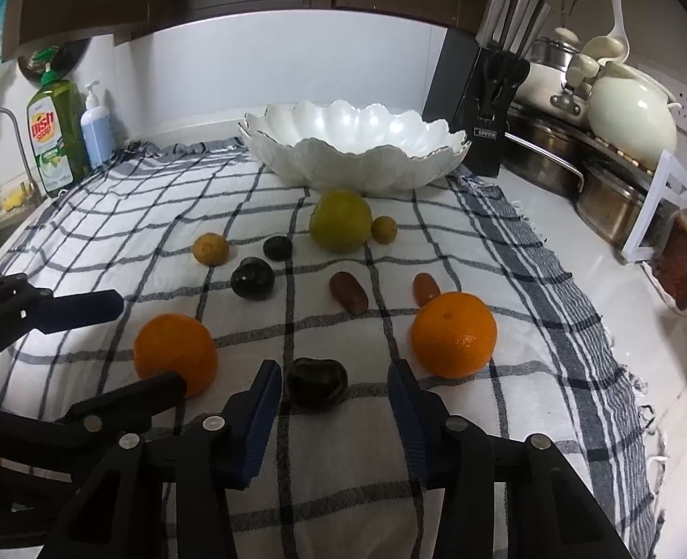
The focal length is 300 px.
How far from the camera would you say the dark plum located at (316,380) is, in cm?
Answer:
approximately 12.6 centimetres
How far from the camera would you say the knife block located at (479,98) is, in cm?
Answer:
approximately 33.2 centimetres
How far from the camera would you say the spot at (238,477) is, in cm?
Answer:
approximately 5.9 centimetres
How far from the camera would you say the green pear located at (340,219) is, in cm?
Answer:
approximately 20.6 centimetres
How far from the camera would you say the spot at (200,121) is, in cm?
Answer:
approximately 44.1 centimetres
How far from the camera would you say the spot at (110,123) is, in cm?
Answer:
approximately 36.2 centimetres
